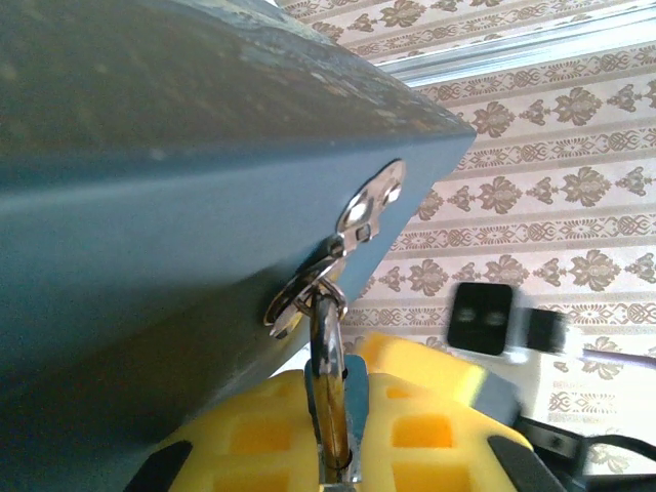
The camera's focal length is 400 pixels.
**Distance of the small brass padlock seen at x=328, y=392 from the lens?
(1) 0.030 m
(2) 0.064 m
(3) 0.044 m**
2

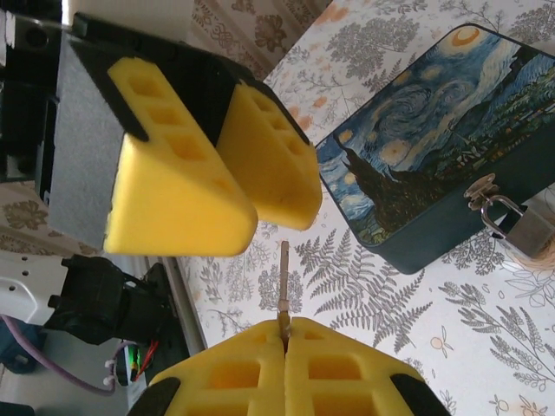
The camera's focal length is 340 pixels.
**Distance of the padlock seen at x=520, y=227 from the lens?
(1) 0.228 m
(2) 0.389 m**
1

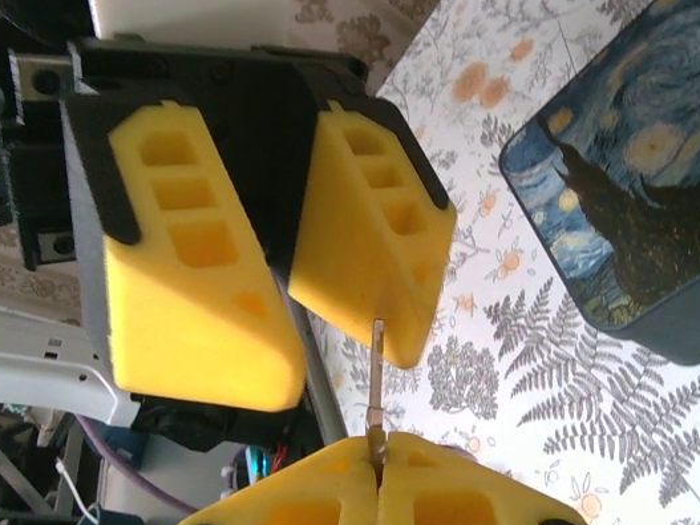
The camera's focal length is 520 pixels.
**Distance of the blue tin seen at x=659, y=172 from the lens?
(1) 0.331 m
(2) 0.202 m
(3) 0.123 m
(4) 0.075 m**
2

